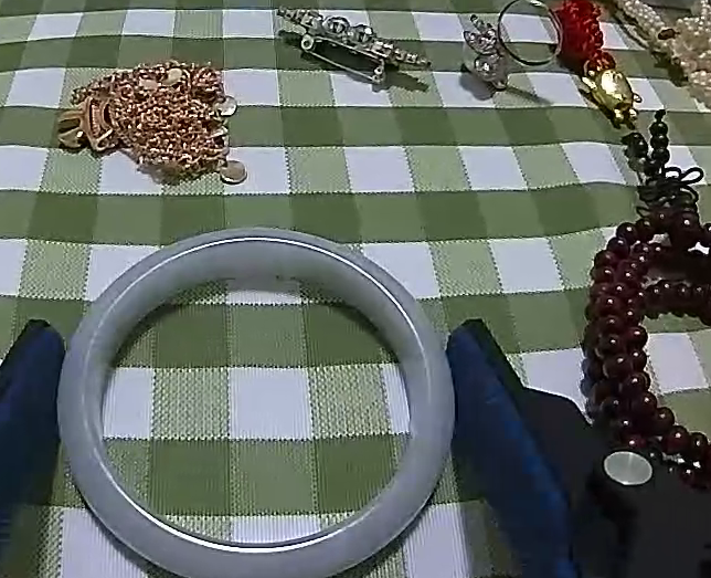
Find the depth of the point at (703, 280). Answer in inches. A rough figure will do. Its depth is about 6 inches.
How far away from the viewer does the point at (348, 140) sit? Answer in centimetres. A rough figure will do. The point at (348, 140) sits about 16 centimetres away.
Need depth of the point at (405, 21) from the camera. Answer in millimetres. I'd estimate 193 millimetres.
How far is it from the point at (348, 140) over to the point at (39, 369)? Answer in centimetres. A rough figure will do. 9 centimetres or so.
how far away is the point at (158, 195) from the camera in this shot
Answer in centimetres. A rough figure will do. The depth is 15 centimetres.
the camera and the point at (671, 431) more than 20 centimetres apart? no
